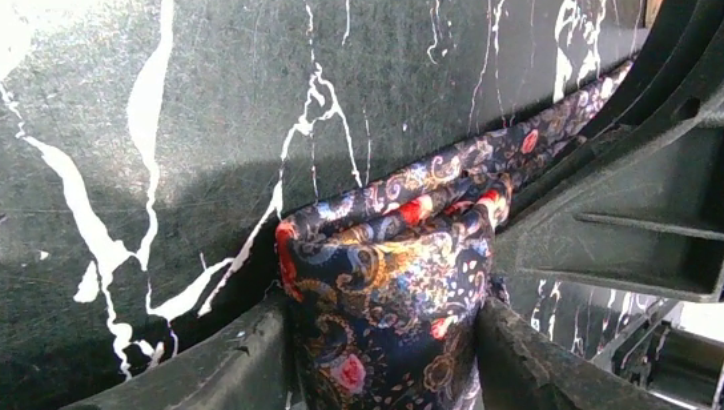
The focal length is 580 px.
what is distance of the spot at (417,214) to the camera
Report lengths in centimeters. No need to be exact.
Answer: I'd say 18 cm.
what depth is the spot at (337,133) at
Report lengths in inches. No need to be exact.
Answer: About 6 in.
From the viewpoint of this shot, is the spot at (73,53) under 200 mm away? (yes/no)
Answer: yes
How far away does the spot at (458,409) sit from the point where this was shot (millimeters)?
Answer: Estimated at 135 mm.
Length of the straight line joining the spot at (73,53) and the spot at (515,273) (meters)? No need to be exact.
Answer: 0.14 m
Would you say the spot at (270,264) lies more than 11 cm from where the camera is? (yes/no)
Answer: yes
